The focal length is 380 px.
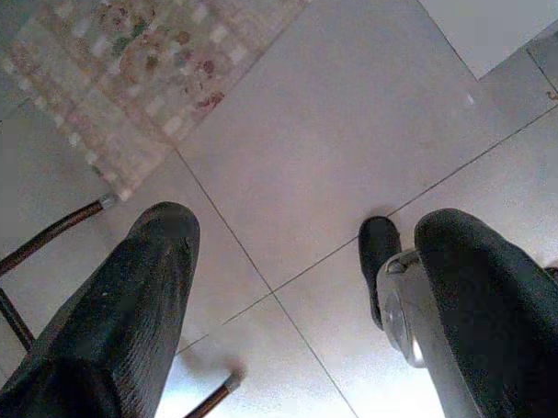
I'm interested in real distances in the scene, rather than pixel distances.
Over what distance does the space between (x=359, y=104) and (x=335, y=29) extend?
0.426 ft

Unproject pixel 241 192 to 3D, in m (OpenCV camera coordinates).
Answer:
(-0.067, -0.029, 0.668)

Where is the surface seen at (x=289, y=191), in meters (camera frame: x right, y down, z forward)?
(0.018, -0.030, 0.650)

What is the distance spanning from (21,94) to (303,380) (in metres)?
0.767

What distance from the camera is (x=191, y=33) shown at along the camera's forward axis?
66.2 centimetres

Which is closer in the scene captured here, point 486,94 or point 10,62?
point 486,94

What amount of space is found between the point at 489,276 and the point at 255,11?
67.3 cm

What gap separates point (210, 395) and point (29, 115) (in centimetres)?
63.5

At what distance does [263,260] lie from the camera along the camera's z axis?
0.667 meters

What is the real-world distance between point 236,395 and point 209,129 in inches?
19.27

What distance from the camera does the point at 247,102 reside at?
25.76 inches

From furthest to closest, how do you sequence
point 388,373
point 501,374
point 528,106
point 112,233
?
1. point 112,233
2. point 388,373
3. point 528,106
4. point 501,374

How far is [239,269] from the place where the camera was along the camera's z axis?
0.677 meters

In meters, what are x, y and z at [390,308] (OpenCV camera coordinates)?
(0.105, 0.094, 0.352)

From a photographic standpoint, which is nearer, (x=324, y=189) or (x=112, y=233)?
(x=324, y=189)

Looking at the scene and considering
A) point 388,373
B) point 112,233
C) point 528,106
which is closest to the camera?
point 528,106

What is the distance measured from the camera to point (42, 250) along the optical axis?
0.741 meters

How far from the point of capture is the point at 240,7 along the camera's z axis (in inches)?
25.29

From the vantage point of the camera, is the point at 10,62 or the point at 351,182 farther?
the point at 10,62

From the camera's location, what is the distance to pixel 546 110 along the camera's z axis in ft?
1.878

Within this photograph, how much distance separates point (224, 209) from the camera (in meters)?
0.676

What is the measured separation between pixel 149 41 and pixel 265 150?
0.956 feet

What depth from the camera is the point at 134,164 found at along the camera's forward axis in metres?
0.703
